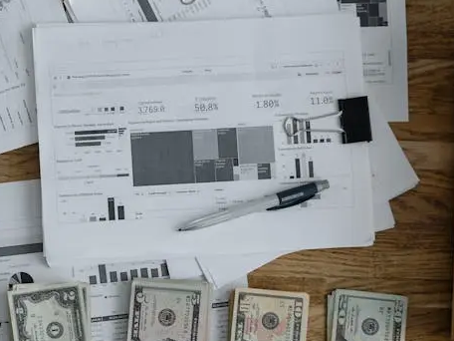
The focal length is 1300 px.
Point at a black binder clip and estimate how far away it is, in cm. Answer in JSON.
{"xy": [347, 123], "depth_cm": 114.3}
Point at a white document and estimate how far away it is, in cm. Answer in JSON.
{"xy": [196, 135], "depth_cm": 114.3}
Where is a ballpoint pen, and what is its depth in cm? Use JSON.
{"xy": [261, 205], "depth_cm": 113.3}
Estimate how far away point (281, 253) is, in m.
1.145
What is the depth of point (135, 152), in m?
1.142
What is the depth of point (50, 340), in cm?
113.1
